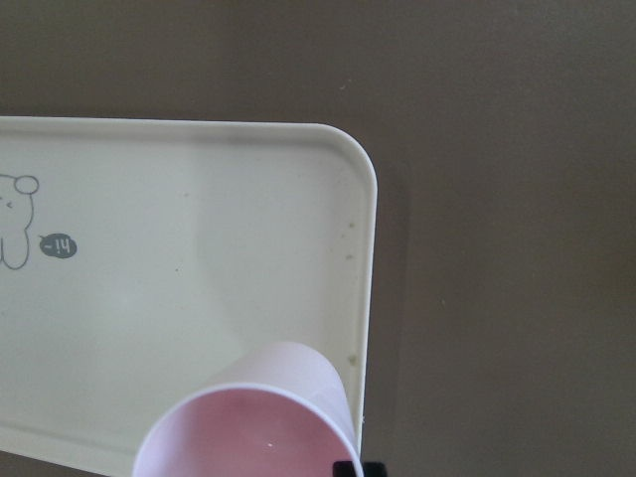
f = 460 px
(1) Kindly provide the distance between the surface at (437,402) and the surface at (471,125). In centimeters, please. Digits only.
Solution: 14.9
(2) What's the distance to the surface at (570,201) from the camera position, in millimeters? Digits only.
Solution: 227
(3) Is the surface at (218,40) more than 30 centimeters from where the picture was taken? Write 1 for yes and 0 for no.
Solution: 0
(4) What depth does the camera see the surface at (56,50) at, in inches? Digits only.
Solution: 11.2
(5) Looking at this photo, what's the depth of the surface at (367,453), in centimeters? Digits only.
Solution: 26.3
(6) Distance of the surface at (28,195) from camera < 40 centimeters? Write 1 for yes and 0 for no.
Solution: 1
